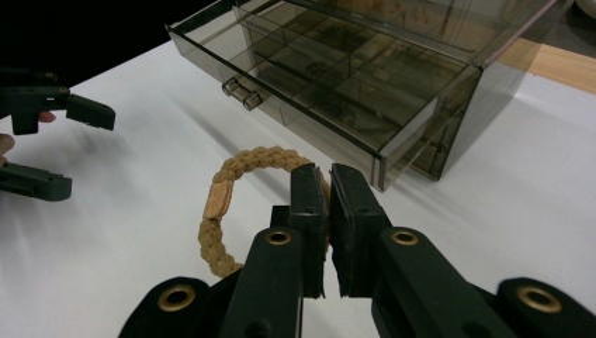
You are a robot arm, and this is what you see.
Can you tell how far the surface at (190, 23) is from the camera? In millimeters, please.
272 mm
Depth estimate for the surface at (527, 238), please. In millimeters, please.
208 mm
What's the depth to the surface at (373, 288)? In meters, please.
0.078 m
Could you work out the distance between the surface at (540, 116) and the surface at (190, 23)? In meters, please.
0.326 m
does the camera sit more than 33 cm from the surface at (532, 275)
No
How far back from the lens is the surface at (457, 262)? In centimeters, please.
20.3 cm
